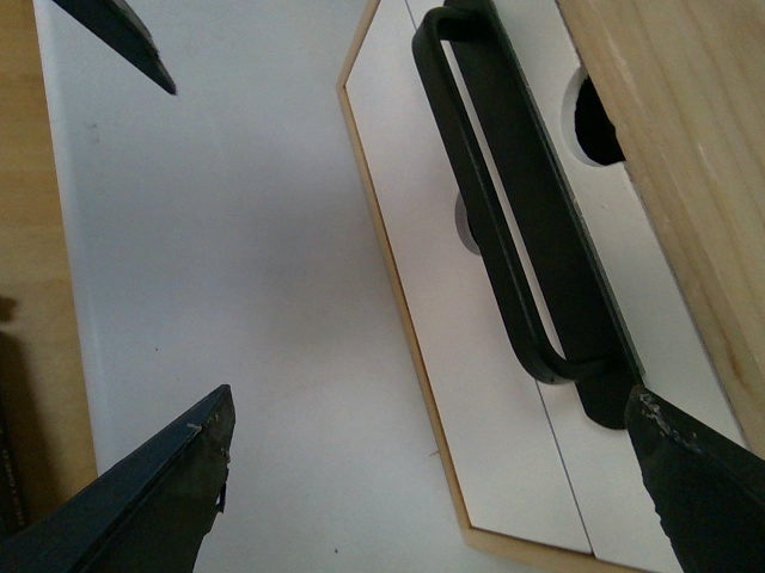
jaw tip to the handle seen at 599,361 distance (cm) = 9.5
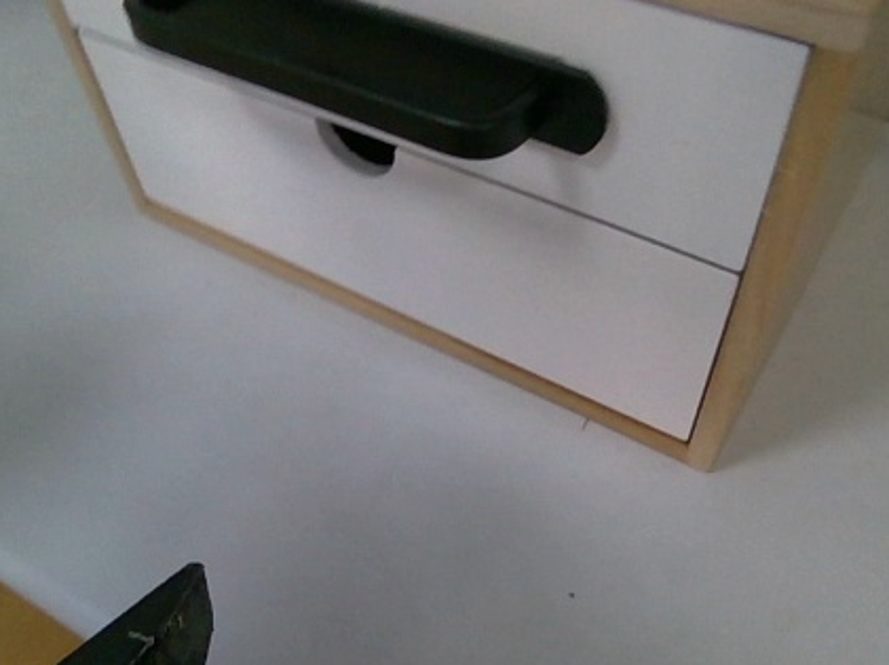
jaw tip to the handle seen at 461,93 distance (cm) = 19.4
